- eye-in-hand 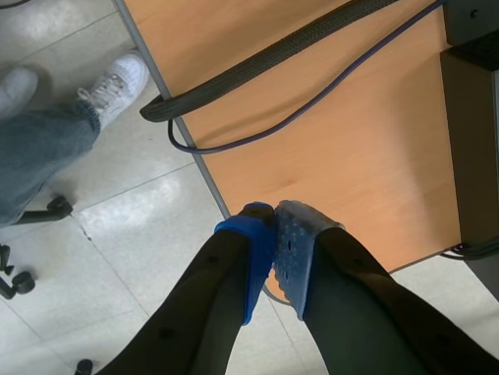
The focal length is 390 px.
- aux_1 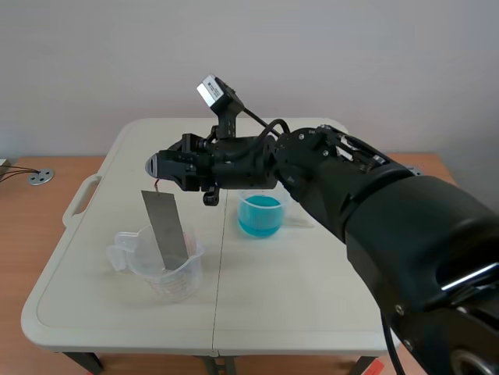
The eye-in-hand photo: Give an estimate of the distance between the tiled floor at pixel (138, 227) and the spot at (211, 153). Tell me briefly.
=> approx 953 mm
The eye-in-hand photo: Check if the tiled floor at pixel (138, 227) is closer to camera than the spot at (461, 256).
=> No
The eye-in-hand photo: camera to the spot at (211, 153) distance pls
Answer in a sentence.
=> It's 359 mm away.
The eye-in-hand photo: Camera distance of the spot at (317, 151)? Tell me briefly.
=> 372 mm, roughly.
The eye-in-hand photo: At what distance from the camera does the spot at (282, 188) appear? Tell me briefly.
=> About 389 mm.
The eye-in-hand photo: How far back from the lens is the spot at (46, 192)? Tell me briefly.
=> Approximately 1155 mm.
